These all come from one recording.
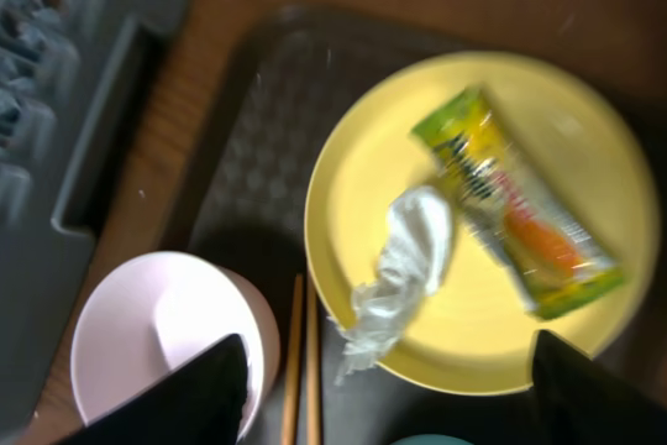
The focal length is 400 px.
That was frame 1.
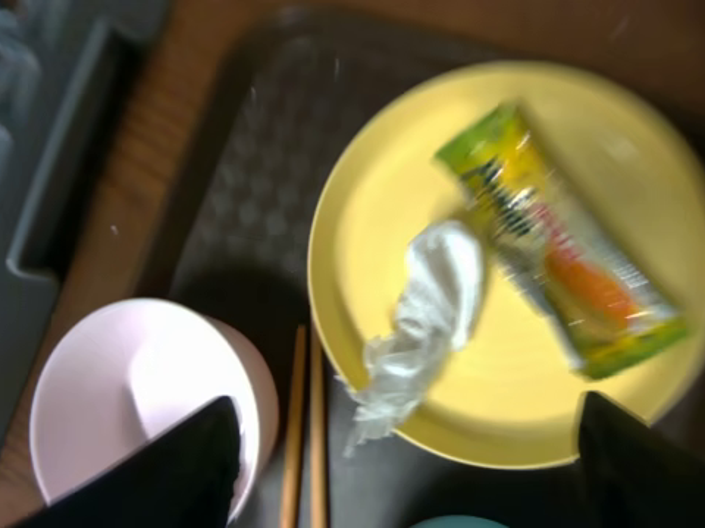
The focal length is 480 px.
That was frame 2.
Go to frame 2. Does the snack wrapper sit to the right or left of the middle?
right
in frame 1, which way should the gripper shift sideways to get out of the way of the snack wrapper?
left
